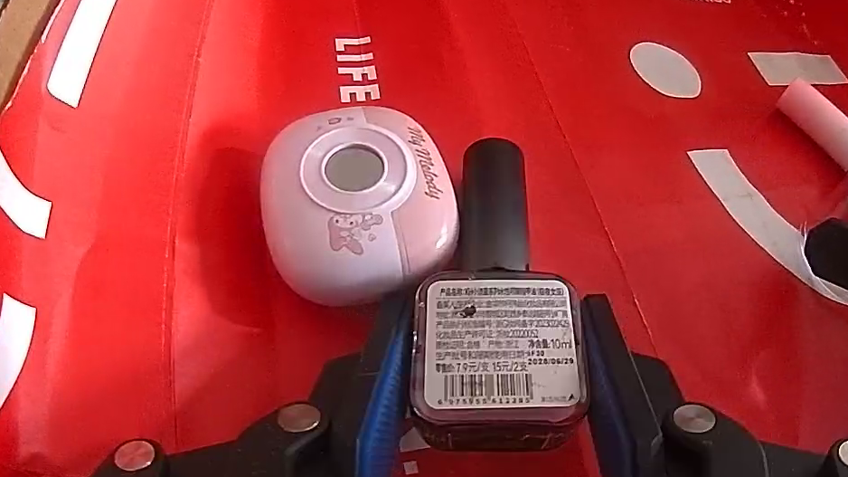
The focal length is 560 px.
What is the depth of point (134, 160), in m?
0.115
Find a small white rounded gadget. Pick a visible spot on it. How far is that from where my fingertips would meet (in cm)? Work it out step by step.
Where the fingertips would meet: at (491, 316), depth ≈ 13.1 cm
Small white rounded gadget: at (359, 202), depth ≈ 11.9 cm
Ahead = object depth − fingertip depth = 11.9 − 13.1 = -1.2 cm
Right of the fingertips ≈ -2.9 cm
Down from the fingertips ≈ -2.8 cm
Distance = √(ahead² + right² + down²) = √((-1.2)² + (-2.9)² + (-2.8)²) = 4.2 cm
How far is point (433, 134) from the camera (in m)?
0.167
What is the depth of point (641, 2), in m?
0.239
